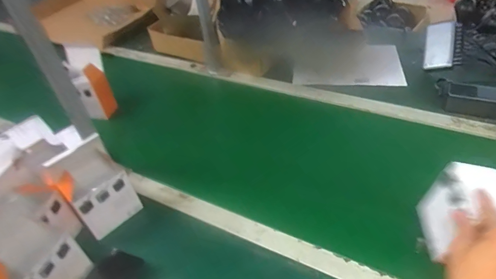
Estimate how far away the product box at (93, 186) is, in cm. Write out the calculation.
Edges: (68, 149), (123, 223)
Real size ≈ 16.2 cm
Size in the image = √((123 − 68)² + (223 − 149)²) = 92 px
Focal length ≈ 340 px
Depth = focal length × real size / size in the image = 340 × 16.2 / 92 = 59.9 cm
